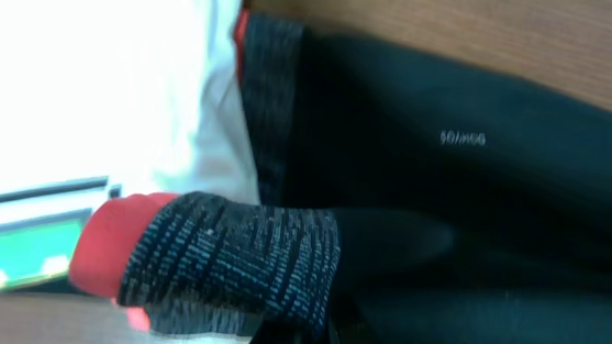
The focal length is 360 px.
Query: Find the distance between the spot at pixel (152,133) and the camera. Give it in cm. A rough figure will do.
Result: Approximately 18 cm.
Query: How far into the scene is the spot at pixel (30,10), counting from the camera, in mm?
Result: I'd say 170 mm.
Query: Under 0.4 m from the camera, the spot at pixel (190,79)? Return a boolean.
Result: true
